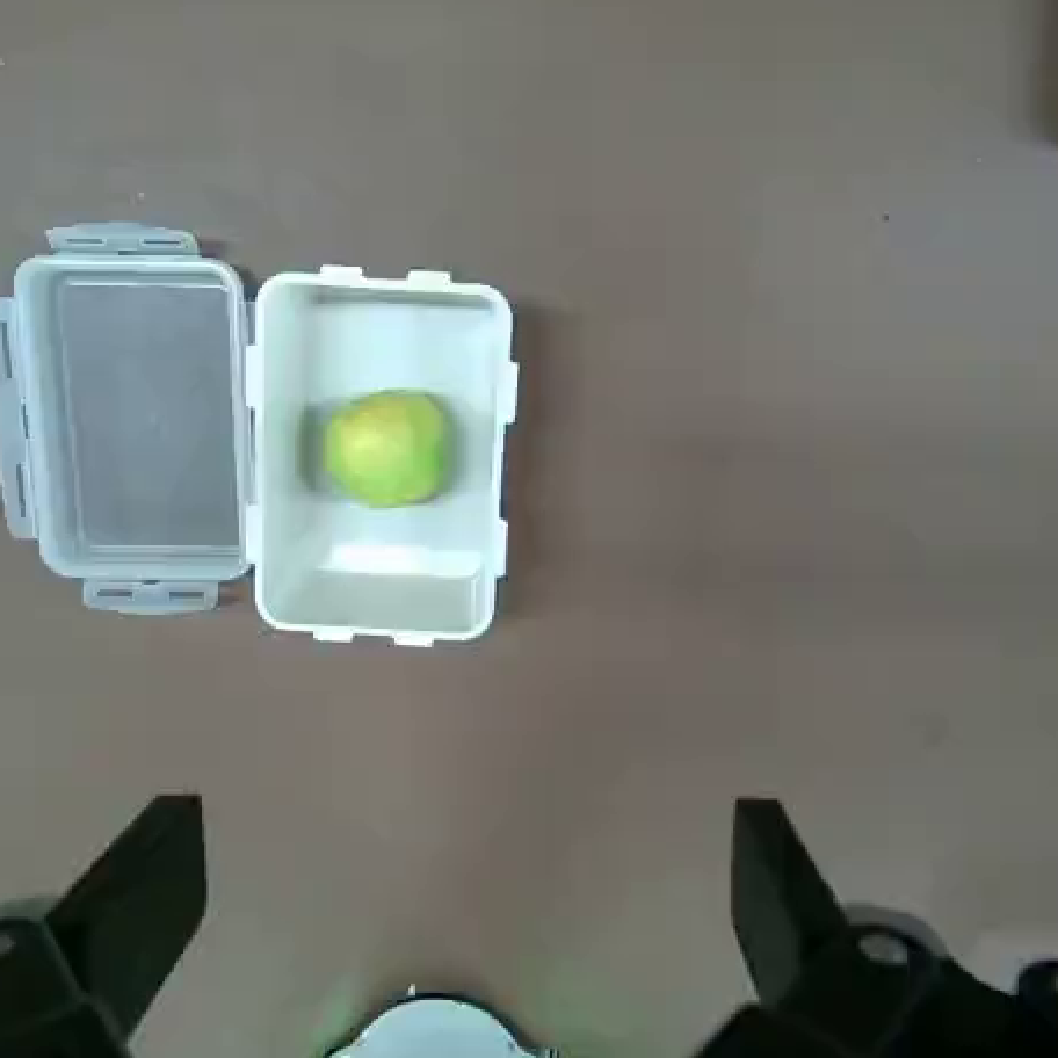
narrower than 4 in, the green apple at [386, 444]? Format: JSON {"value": true}
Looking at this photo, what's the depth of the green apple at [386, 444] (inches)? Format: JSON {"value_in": 21.3}
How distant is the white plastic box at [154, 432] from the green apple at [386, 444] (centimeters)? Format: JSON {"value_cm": 20.5}
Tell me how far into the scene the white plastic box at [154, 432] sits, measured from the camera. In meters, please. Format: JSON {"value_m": 0.638}
